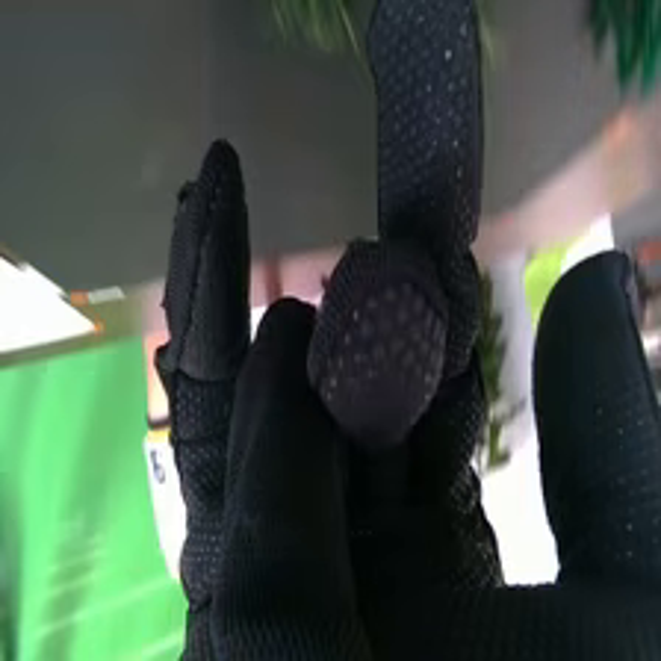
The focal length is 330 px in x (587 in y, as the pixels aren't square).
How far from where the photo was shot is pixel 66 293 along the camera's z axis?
0.247 meters

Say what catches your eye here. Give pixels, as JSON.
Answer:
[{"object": "leafy sprig", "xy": [497, 361]}]

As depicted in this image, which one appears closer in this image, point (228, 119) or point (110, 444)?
point (228, 119)

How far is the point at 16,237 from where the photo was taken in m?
0.186

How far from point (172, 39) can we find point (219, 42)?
1.8 centimetres

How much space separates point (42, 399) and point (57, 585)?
32.9 centimetres

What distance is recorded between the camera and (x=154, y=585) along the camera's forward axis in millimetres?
1147

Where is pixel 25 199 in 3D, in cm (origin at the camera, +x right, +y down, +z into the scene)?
(-15.6, -3.7, 16.7)

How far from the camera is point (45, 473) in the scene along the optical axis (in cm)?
102.9

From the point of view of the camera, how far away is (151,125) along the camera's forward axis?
0.157 meters

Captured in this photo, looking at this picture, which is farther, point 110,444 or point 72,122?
point 110,444

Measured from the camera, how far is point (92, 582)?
1.054 metres

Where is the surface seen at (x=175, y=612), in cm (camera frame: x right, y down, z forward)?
(-56.4, 57.0, 118.0)

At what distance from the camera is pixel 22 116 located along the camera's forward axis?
13.5 cm

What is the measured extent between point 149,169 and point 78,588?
4.006 feet

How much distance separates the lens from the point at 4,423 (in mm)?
1017

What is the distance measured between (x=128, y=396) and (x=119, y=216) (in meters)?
1.126

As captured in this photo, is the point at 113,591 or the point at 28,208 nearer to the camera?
the point at 28,208
